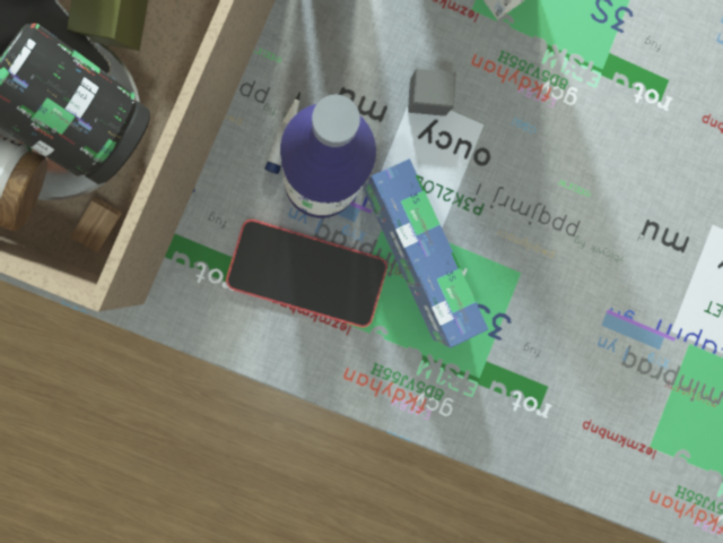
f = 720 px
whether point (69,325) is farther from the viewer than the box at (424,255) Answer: Yes.
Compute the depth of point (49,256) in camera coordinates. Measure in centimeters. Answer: 72.0cm, roughly.
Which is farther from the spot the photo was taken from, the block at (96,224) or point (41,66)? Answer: It's the block at (96,224).
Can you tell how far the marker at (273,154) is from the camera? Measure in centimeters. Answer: About 73.6cm from the camera.
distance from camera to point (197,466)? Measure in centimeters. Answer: Somewhere near 142.7cm.
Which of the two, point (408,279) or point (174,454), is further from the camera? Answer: I think point (174,454).
